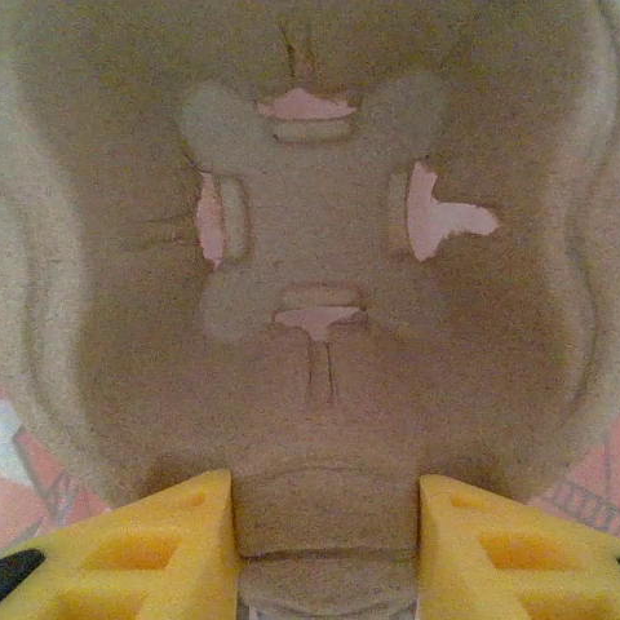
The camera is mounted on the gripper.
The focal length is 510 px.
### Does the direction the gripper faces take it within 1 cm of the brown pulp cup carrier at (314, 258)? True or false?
False

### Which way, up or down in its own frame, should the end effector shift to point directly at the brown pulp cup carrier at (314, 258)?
Up

